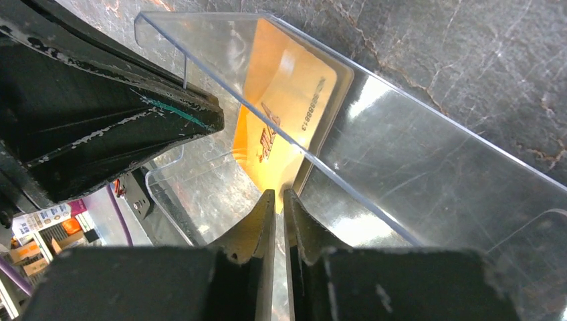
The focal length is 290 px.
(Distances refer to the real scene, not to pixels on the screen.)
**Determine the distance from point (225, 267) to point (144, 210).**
36.3 cm

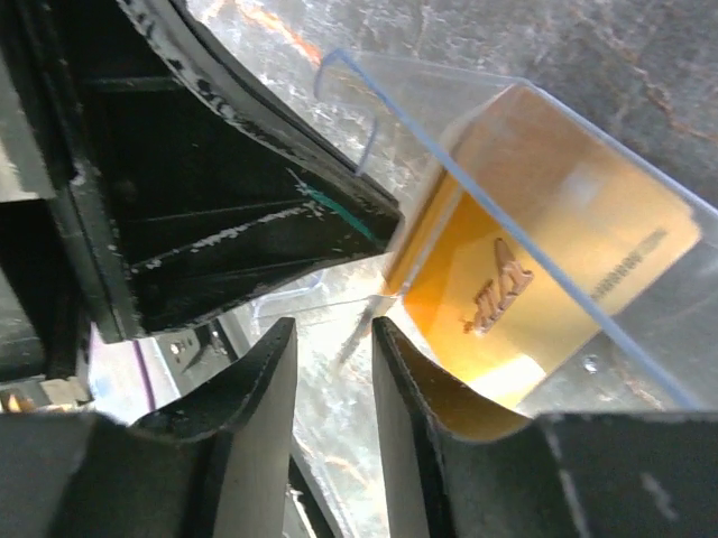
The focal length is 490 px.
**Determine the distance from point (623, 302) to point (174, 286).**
11.9 cm

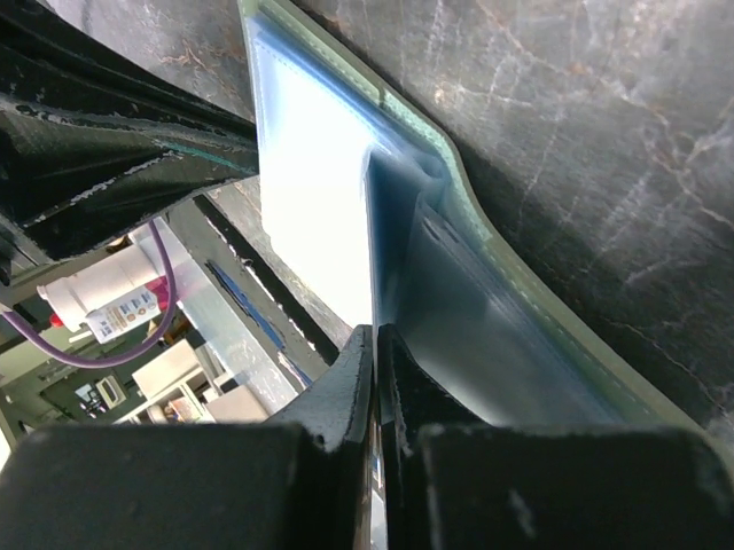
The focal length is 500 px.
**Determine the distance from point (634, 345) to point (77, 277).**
88.5 cm

